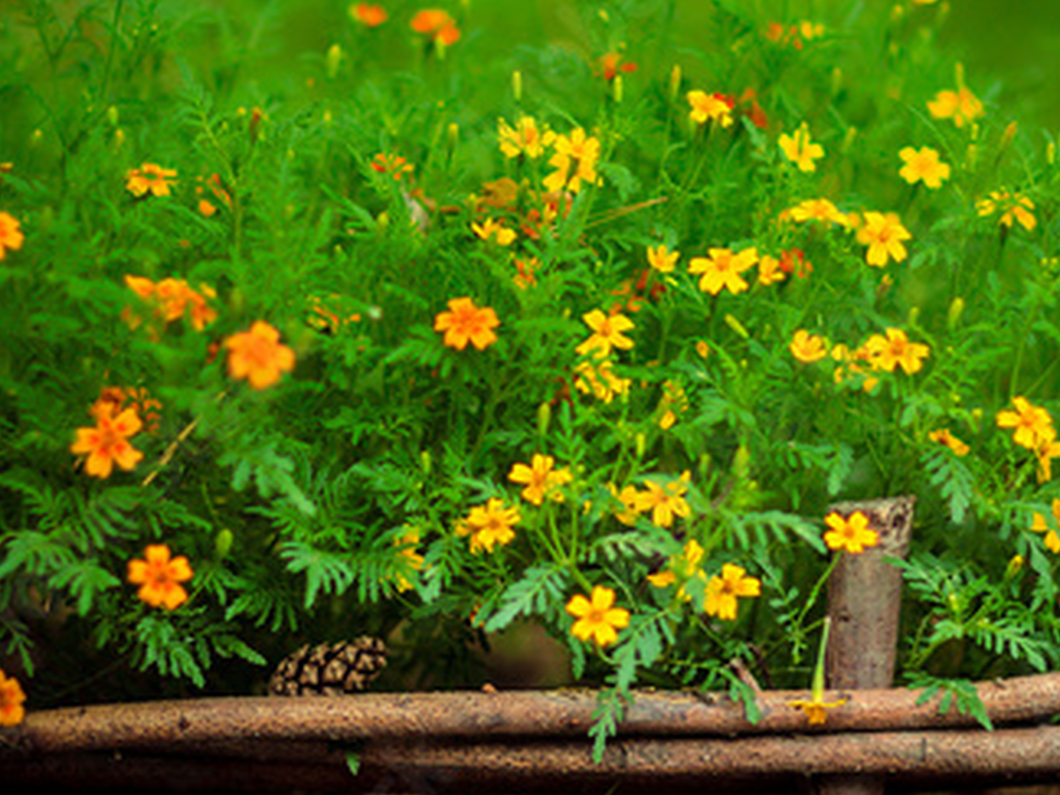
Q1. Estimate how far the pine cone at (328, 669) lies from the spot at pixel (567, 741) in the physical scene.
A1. 3.9 inches

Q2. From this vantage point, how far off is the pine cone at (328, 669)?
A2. 35.8 inches

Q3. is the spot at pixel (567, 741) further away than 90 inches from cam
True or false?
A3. false

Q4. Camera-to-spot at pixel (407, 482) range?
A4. 34.6 inches

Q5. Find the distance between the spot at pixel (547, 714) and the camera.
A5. 35.0 inches

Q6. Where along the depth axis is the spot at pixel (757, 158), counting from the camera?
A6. 36.8 inches

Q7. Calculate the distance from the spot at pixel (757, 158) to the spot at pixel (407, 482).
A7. 7.6 inches

